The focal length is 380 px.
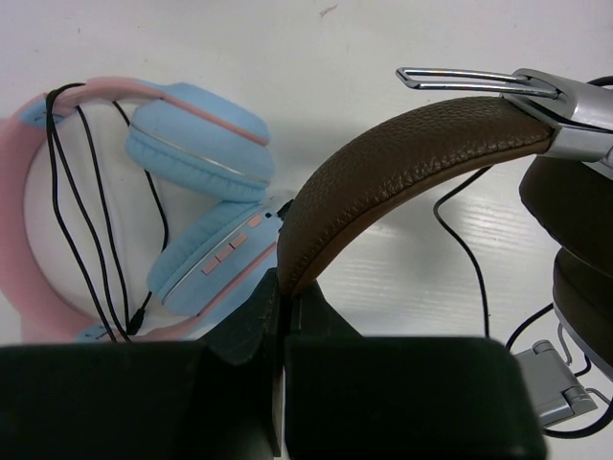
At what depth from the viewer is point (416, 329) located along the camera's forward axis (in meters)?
0.29

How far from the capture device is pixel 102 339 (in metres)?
0.25

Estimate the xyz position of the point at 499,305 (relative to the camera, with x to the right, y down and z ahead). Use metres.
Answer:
(0.148, 0.058, 0.291)

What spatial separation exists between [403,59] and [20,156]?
27.6cm

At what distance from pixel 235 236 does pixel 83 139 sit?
152 millimetres

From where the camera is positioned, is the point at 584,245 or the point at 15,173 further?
the point at 15,173

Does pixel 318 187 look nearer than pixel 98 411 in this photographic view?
No

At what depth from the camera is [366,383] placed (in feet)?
0.10

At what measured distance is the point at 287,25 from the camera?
26.6 cm

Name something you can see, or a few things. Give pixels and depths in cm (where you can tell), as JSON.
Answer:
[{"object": "dark brown headband", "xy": [401, 163], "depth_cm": 9.3}, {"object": "thin black cable", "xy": [471, 259]}]

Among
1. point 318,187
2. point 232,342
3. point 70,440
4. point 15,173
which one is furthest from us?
point 15,173

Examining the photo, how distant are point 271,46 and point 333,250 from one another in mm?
218

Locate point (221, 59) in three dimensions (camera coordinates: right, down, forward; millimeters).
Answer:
(-63, -122, 267)

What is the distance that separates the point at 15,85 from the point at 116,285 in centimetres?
15.7

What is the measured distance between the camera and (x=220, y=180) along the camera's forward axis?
206mm

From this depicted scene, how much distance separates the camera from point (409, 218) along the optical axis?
0.28m

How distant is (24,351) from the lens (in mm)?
33

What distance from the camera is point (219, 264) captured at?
20.4 centimetres
